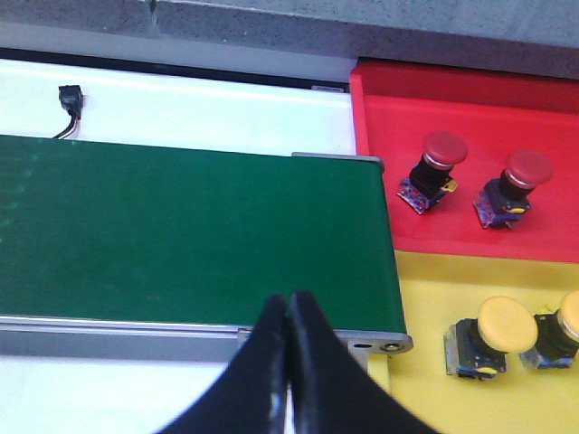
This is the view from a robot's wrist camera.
fingers to the yellow button at pixel <507, 325> forward along the tool axis: 145 mm
TCP approach distance the yellow tray at pixel <445, 287>: 238 mm
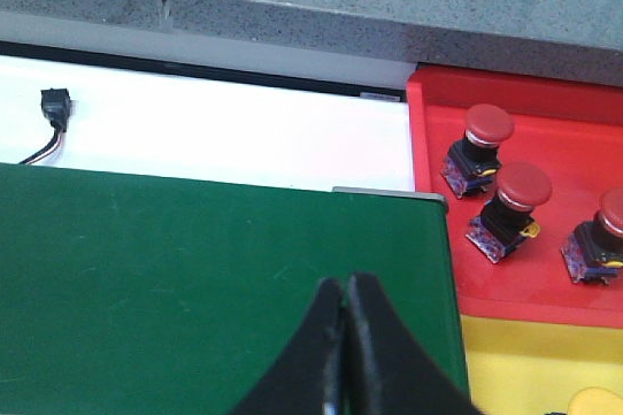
fingers to the yellow tray at pixel <527, 368> forward along the tool axis: 210 mm
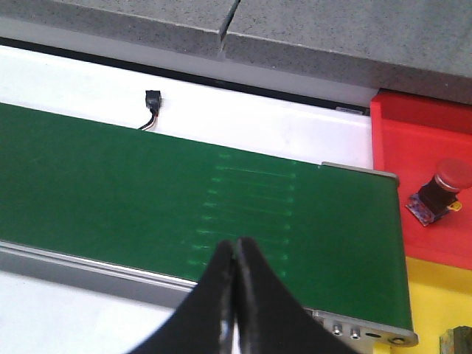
fingers to the red button at pixel <454, 171> forward along the tool axis: 247 mm
